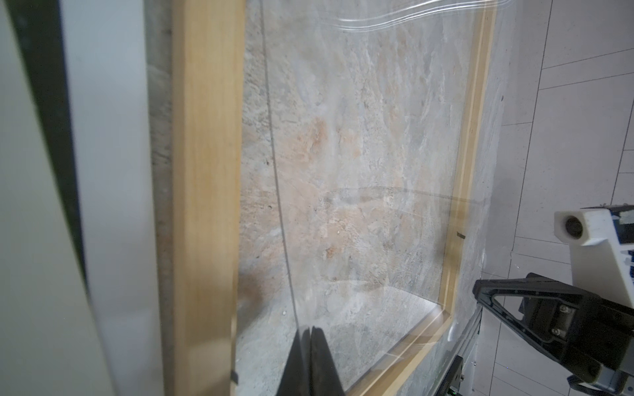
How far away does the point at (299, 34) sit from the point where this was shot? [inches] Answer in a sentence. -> The point at (299, 34) is at a depth of 4 inches.
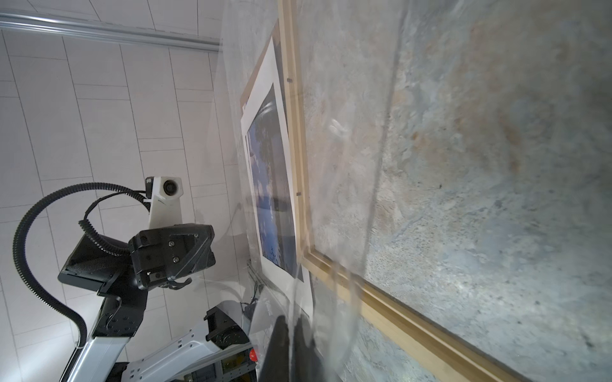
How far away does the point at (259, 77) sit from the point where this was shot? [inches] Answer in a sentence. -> The point at (259, 77) is at a depth of 16 inches.
